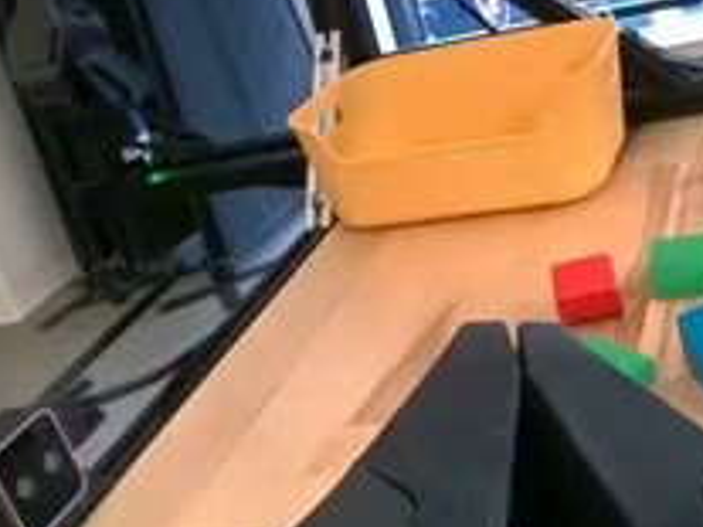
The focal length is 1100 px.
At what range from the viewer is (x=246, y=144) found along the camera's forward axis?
0.89 m

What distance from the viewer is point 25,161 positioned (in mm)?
3094

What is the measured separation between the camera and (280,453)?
0.49m

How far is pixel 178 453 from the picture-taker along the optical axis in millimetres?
522

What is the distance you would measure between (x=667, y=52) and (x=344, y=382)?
0.38m

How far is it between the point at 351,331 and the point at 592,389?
1.637 ft

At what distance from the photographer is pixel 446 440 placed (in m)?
0.08

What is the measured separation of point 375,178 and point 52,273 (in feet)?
8.58

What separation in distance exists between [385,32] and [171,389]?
1.093ft

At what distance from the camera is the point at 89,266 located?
10.632 feet

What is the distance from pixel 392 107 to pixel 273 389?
0.982 feet

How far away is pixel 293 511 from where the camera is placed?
0.45 m

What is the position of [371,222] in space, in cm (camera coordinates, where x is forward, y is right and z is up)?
(70.6, 1.4, 2.7)

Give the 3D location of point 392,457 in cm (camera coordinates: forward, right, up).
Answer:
(7.8, 0.3, -1.3)

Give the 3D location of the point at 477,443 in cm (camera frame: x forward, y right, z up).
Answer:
(8.0, 0.9, -1.3)

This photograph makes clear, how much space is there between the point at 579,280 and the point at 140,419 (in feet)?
0.75

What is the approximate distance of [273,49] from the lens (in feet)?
9.36

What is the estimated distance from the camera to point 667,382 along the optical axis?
17.88 inches
